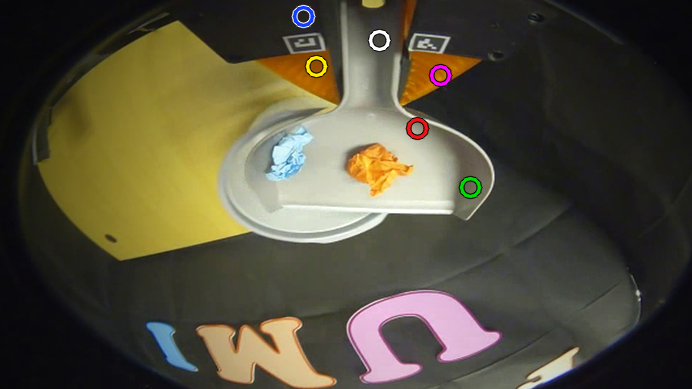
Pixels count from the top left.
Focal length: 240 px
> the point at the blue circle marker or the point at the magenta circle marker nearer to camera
the point at the blue circle marker
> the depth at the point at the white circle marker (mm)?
85 mm
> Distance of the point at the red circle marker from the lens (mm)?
155 mm
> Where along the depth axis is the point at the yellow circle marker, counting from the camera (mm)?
88 mm
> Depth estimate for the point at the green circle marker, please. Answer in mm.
172 mm
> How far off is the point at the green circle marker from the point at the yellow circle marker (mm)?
156 mm
